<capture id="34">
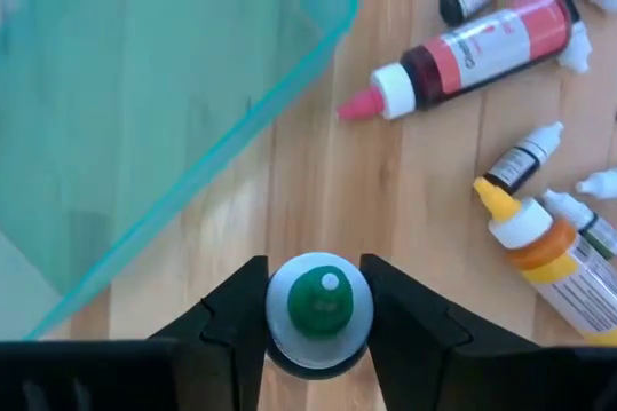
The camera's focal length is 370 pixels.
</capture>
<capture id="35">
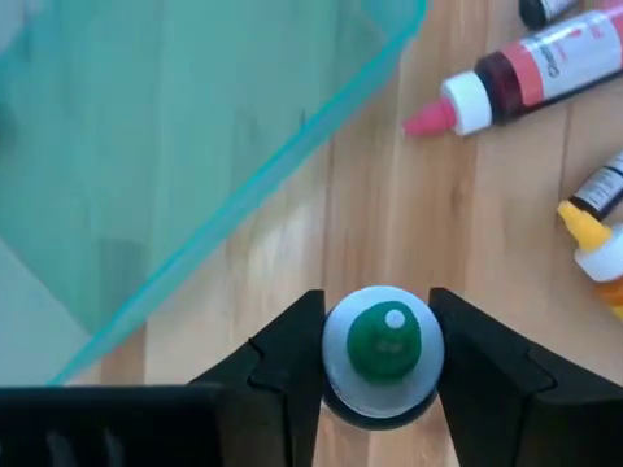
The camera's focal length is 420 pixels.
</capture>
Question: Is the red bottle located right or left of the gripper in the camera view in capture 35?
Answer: right

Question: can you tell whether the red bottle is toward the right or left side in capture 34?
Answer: right

